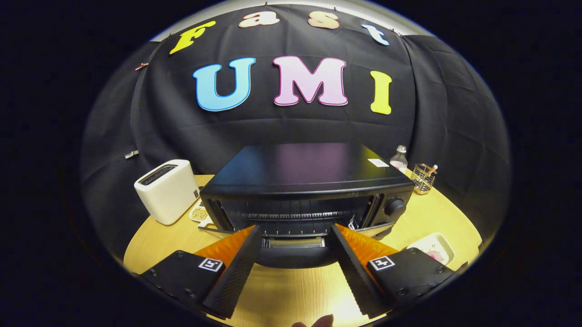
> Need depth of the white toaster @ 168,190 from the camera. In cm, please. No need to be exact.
approximately 30 cm
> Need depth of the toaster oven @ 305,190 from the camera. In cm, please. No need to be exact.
approximately 18 cm
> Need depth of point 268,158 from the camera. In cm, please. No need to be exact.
approximately 28 cm
